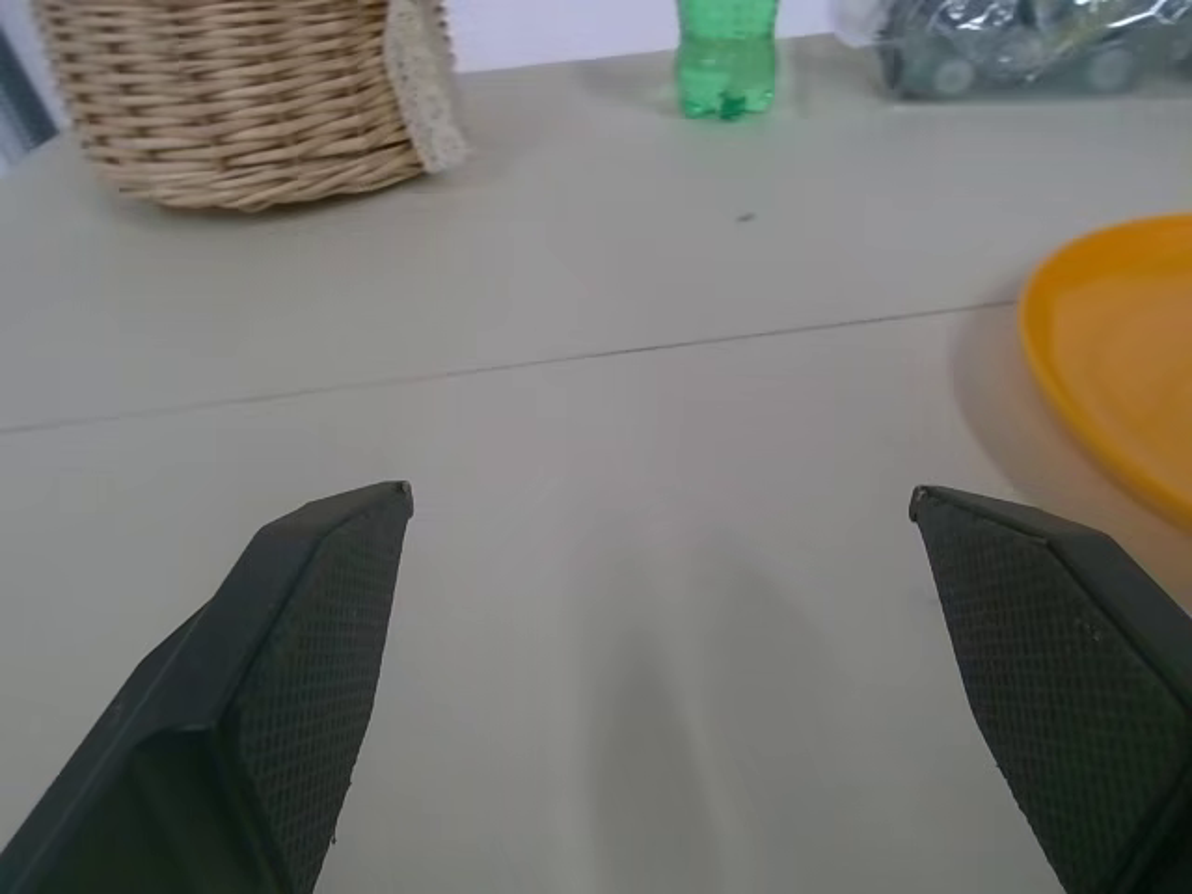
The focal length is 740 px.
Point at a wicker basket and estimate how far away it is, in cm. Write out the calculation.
Location: (244, 95)
Edges: (66, 107), (457, 107)
Span in pixels = 457 - 66 = 391 px
Physical span ~ 18.9 cm
Depth = focal length * physical span / span in pixels = 740 * 18.9 / 391 = 35.8 cm
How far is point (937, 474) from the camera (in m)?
0.208
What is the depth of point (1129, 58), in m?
0.409
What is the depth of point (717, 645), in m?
0.169
